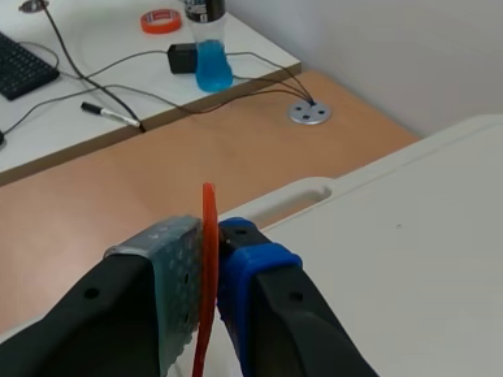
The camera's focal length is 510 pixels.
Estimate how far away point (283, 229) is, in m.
0.400
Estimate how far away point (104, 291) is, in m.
0.089
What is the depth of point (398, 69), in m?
0.814
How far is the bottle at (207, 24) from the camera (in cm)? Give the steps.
Physical size ≈ 5.6 cm
Opposite edges: (192, 26), (224, 23)
Apparent size = √((224 − 192)² + (26 − 23)²) = 32 px
Depth = focal length × physical size / apparent size = 510 × 5.6 / 32 = 89.2 cm
